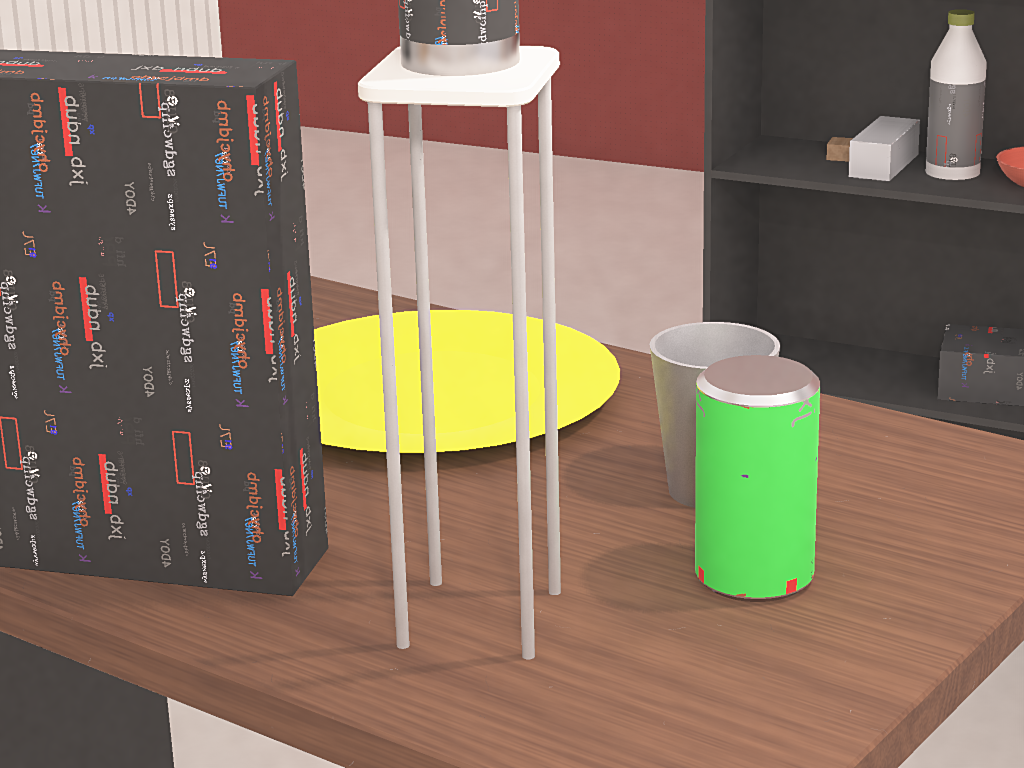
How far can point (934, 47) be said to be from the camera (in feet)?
8.408

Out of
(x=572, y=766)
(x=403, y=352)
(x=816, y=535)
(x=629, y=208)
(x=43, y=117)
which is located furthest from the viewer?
(x=629, y=208)

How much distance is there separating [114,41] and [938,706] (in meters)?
1.549

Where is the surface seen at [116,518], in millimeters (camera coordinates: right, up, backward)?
(-221, -75, -1179)

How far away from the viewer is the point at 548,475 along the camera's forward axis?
1137 millimetres

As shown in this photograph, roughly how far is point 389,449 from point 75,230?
210 millimetres

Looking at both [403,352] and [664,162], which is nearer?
[403,352]

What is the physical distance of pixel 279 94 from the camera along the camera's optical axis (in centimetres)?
109.3

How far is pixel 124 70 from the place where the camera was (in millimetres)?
1101

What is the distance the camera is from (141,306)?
112.4cm

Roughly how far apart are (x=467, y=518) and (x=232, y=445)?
17.5cm

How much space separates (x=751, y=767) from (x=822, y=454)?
1.201 feet

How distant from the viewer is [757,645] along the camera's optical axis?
43.54 inches

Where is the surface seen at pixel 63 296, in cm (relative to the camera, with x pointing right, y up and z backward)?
(-24.1, 4.7, -113.4)

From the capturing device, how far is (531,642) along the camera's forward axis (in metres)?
1.096

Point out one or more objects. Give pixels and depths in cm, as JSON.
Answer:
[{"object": "plate", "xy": [458, 380], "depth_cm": 144.8}]

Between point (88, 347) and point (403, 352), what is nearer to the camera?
point (88, 347)

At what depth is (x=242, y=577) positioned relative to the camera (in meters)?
1.173
